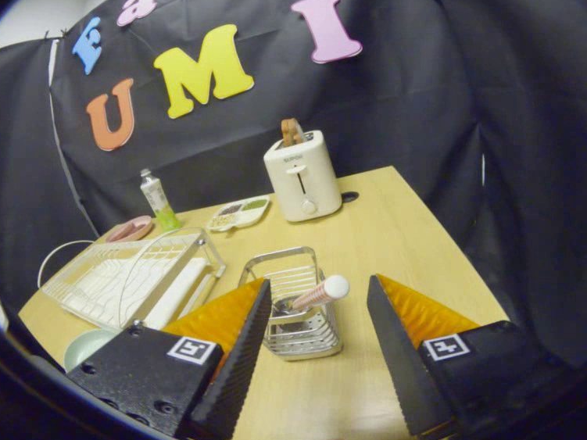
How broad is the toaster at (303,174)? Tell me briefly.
For the toaster at (303,174), the width is 12.4cm.
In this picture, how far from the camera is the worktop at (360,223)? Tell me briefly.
The worktop at (360,223) sits 43.6cm from the camera.
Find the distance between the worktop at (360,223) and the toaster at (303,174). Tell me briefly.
The worktop at (360,223) and the toaster at (303,174) are 14.4cm apart.
